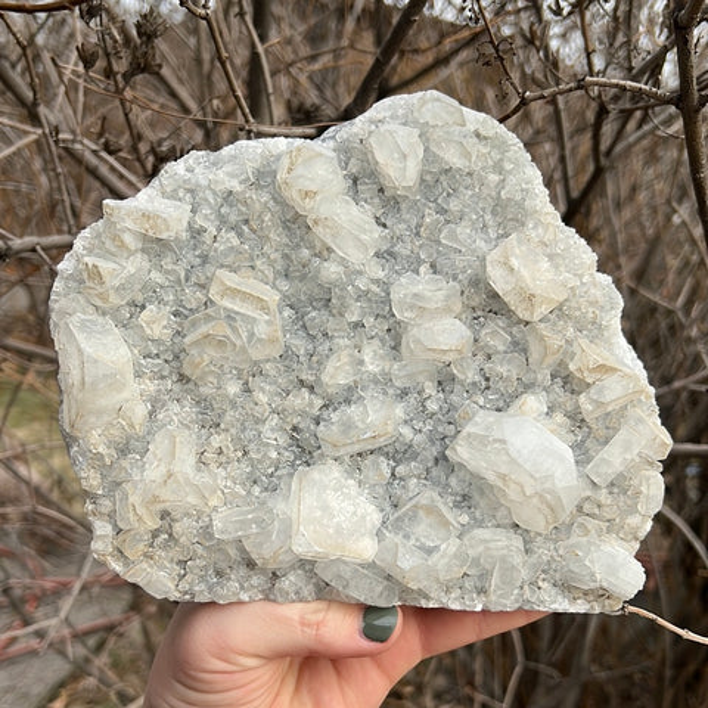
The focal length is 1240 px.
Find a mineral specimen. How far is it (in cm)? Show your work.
Position in the image: (357, 375)
Opposite edges: (52, 309), (667, 446)
Size in the image = sqrt((667 - 52)^2 + (446 - 309)^2) = 630 px
Real size: about 18.3 cm
Depth = focal length * real size / size in the image = 1240 * 18.3 / 630 = 36.0 cm
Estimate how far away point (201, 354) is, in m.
0.35
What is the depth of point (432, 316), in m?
0.35
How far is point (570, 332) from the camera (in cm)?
35.8
